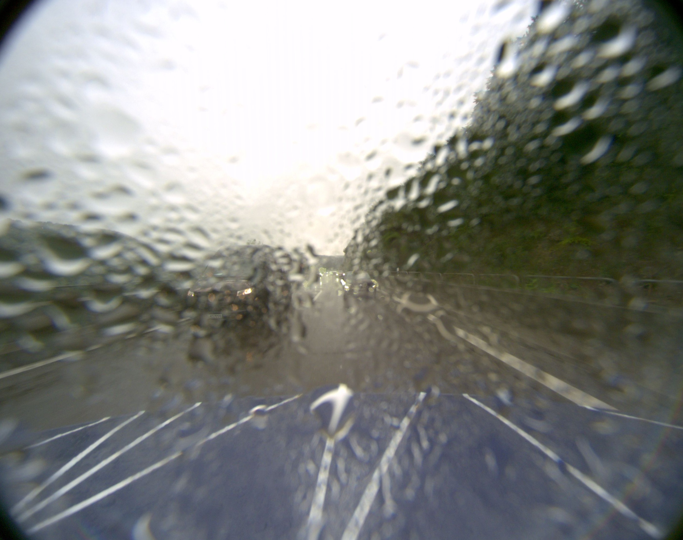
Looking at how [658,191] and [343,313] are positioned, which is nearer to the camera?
[343,313]

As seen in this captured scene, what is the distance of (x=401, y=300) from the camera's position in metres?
11.9

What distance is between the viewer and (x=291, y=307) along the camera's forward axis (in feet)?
34.3

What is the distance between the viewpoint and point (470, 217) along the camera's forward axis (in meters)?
34.2

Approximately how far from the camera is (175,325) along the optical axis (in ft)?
25.7

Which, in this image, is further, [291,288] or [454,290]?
[291,288]

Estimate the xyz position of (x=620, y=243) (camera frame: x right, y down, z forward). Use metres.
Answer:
(18.89, -1.99, 16.30)

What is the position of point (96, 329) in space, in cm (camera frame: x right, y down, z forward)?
(-683, 159, 664)

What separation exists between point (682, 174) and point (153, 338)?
2636 centimetres

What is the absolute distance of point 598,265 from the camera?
54.6 feet

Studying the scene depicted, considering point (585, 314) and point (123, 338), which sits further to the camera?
point (123, 338)

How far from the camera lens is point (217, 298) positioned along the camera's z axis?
6495mm

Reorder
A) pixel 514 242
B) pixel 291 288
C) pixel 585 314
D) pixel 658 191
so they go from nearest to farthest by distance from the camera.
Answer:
1. pixel 585 314
2. pixel 291 288
3. pixel 658 191
4. pixel 514 242

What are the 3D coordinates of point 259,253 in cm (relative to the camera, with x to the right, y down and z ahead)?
(-284, -66, 818)

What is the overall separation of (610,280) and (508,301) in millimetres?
14890

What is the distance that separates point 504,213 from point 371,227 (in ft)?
131

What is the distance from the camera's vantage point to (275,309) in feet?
33.4

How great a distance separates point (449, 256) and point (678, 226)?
660 inches

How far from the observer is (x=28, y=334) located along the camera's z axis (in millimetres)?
5217

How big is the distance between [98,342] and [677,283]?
23.5 metres

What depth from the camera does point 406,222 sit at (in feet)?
140

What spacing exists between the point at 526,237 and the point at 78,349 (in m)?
28.7

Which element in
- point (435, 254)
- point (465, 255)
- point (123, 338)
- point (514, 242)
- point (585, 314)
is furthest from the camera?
point (435, 254)
